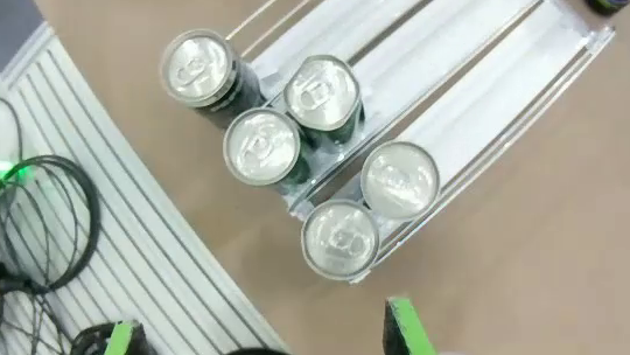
the can tops at (261, 144) → the ribbed panel at (100, 229) length:
435 mm
the can tops at (261, 144) width, estimated:
54 mm
the ribbed panel at (100, 229) camera range:
600 mm
